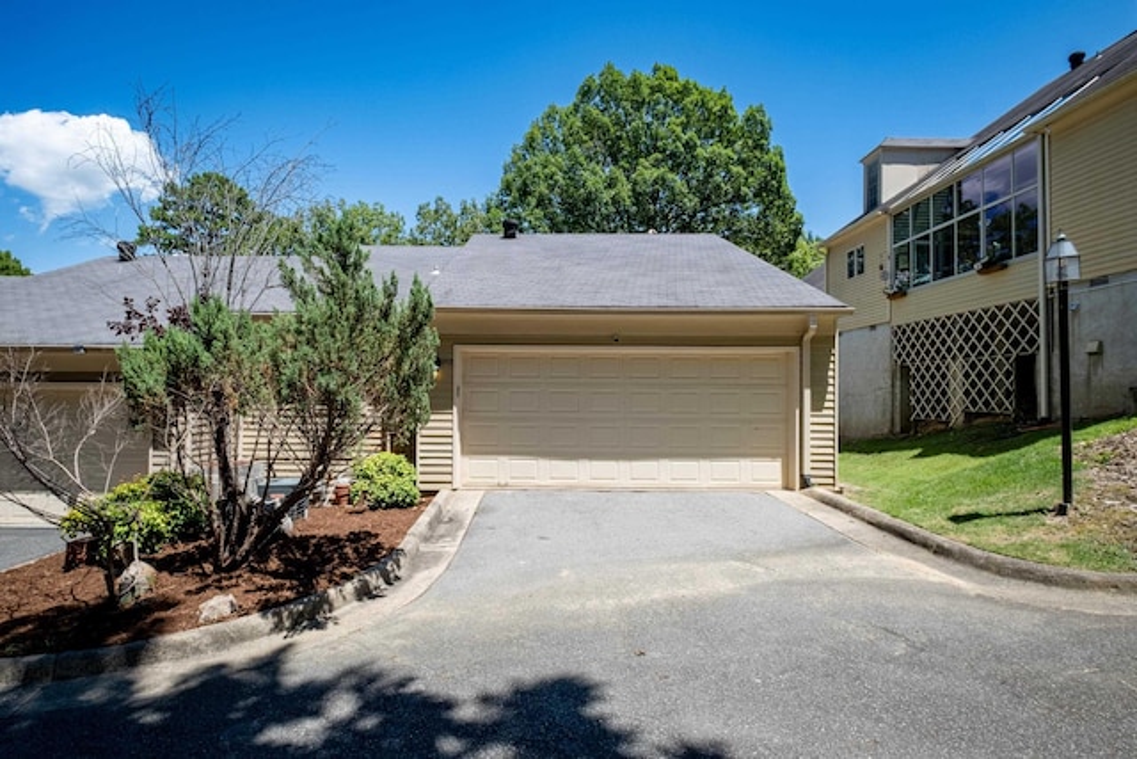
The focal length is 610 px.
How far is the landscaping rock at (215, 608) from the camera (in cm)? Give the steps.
Edges: (197, 617), (237, 600)
Physical size ≈ 29.2 cm
Apparent size = √((237 - 197)² + (617 - 600)²) = 43 px
Distance = focal length · physical size / apparent size = 610 · 29.2 / 43 = 414.2 cm
